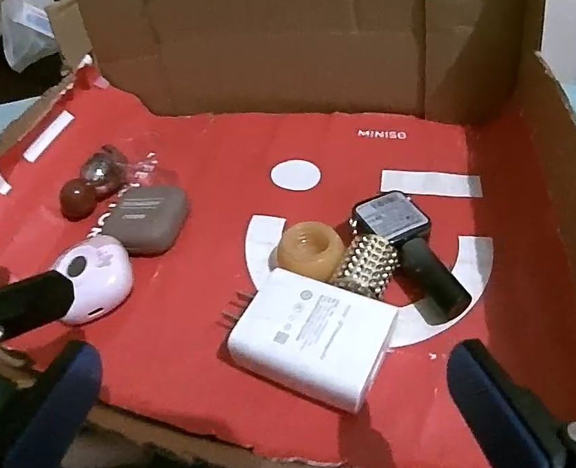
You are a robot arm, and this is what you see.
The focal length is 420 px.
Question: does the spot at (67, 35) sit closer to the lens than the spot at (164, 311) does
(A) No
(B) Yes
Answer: (A) No

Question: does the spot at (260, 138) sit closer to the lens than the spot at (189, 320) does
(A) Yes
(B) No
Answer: (B) No

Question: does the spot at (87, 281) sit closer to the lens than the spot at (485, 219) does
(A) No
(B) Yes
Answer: (B) Yes

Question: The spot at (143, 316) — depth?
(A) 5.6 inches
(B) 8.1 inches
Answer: (B) 8.1 inches

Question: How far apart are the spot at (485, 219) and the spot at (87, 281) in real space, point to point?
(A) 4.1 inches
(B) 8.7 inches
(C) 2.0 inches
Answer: (B) 8.7 inches

